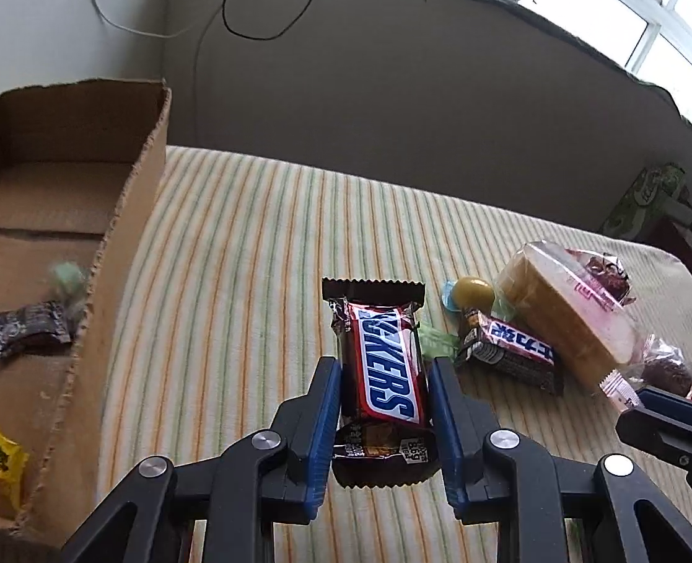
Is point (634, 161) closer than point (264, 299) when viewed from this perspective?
No

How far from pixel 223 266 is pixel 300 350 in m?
0.065

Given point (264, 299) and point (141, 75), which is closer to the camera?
point (264, 299)

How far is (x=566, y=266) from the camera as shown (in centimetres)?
21.7

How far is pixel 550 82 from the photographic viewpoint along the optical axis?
574mm

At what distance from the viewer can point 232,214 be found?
0.235m

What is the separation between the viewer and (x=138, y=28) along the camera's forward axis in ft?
1.321

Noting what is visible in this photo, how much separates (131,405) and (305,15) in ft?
1.940

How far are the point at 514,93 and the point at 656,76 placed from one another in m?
1.390

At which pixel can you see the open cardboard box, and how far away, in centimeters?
(100, 284), 11.6 centimeters

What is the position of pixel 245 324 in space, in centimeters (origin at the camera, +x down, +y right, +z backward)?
(2.2, -5.1, -18.7)

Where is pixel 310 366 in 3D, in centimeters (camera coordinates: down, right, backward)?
(4.1, -1.8, -18.2)

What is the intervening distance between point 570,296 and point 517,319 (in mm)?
41

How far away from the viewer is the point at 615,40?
107.2 cm

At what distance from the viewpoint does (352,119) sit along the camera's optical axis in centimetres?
63.8

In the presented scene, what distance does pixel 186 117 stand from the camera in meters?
0.611

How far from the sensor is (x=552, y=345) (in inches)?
8.20
